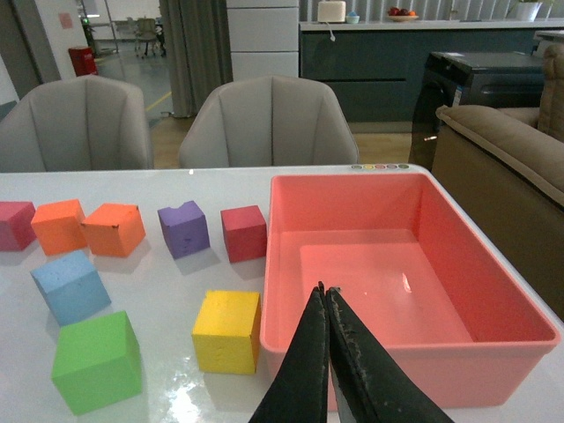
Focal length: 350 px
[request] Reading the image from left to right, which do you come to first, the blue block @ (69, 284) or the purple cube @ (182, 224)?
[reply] the blue block
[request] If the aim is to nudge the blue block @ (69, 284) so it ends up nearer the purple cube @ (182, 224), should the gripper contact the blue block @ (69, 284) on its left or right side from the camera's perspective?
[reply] left
